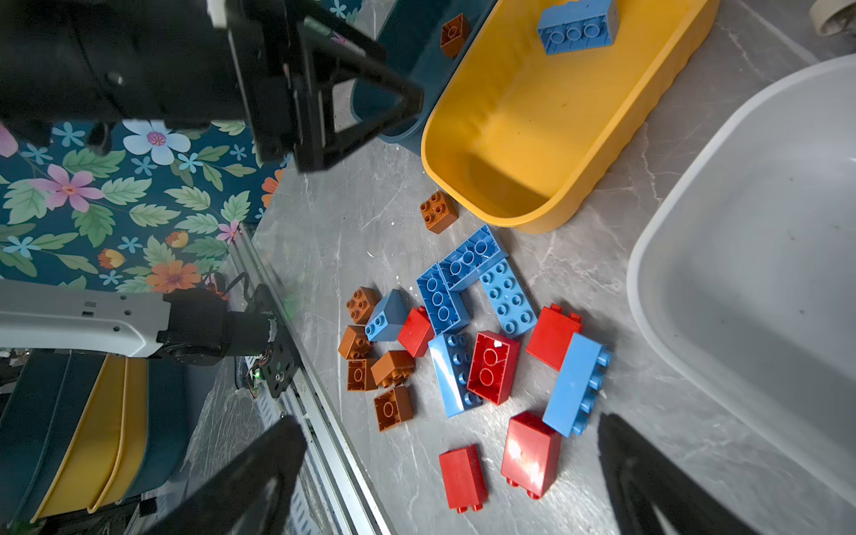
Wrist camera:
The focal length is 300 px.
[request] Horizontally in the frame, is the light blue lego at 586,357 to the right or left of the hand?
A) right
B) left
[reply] A)
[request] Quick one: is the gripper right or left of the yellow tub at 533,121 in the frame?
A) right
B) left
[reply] B)
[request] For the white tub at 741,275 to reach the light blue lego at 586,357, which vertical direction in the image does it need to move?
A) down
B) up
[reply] A)
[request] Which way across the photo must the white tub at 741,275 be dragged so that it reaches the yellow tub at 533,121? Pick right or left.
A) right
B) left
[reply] B)
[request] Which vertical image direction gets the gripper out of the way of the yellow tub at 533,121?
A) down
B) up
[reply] A)
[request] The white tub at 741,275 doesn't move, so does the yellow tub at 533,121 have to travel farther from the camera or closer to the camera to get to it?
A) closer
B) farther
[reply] A)
